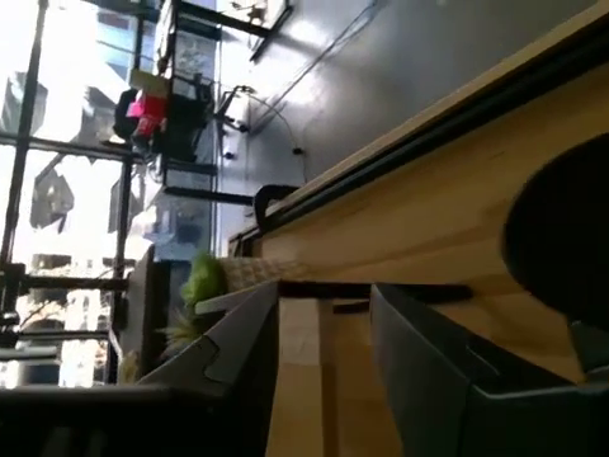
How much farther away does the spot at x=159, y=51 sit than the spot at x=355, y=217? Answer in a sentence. The spot at x=159, y=51 is 2.29 metres farther back.
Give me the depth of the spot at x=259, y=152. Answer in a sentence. I'd say 3.24 metres.
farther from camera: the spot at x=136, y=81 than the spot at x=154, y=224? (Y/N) N
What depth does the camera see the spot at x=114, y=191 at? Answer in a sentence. It's roughly 3.51 metres from the lens.
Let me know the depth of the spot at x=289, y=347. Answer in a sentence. It's about 0.31 metres away.
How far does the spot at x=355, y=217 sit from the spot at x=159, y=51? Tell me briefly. Around 2.80 metres, point to point.
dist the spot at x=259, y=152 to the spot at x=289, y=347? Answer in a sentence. The distance is about 3.03 metres.
